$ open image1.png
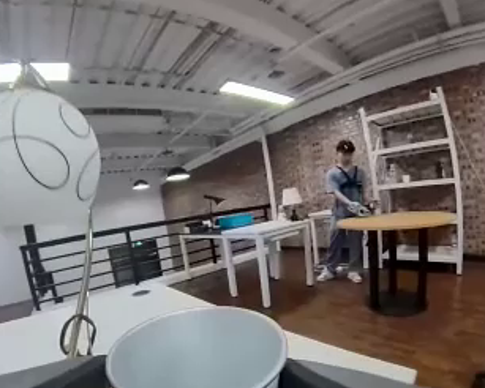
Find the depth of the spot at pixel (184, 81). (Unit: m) Around 3.24 metres
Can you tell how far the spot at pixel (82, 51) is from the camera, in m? Around 2.03 metres
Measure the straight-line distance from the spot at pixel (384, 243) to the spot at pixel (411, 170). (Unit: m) Around 1.04 metres
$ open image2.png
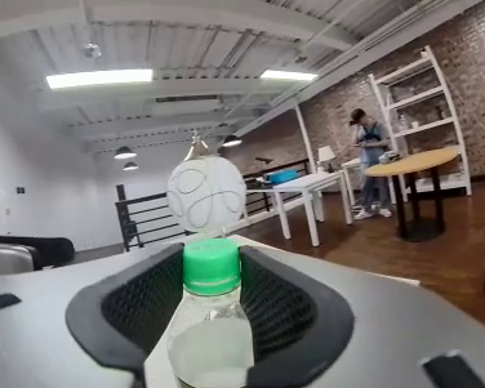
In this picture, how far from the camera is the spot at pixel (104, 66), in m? Around 1.87 metres
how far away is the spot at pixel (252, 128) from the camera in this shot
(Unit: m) Around 5.65 metres
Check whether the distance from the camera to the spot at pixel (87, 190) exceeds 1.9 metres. Yes
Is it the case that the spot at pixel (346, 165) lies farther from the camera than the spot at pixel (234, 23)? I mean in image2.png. Yes
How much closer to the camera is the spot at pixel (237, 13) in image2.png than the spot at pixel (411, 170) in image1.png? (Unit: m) 1.66 metres
